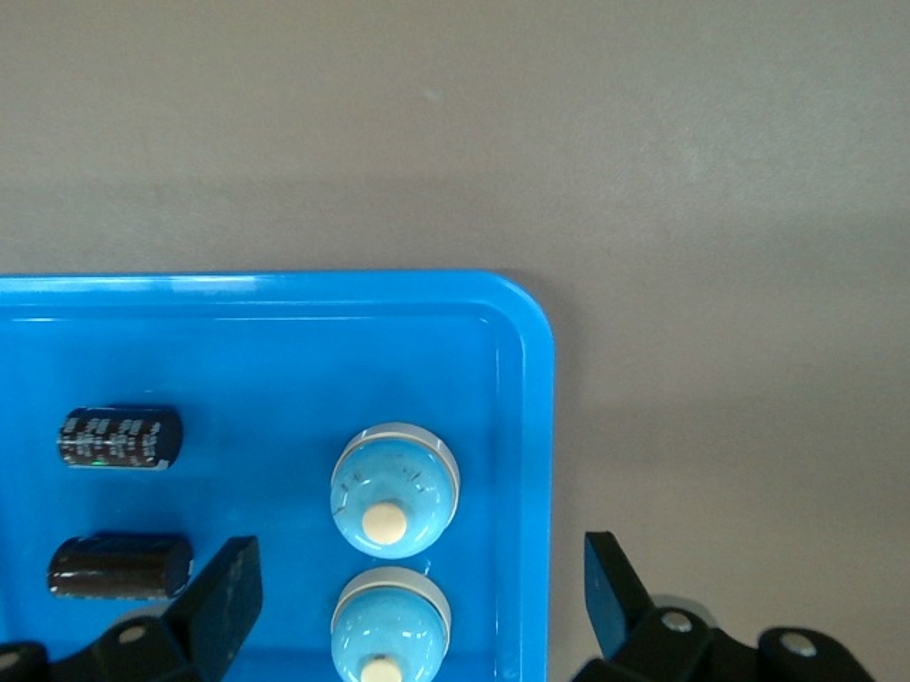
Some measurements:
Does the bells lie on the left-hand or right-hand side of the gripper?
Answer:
left
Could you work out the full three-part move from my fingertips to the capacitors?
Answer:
left: 14.7 cm / up: 0.4 cm / forward: 9.5 cm
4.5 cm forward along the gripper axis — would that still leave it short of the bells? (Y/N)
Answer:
Y
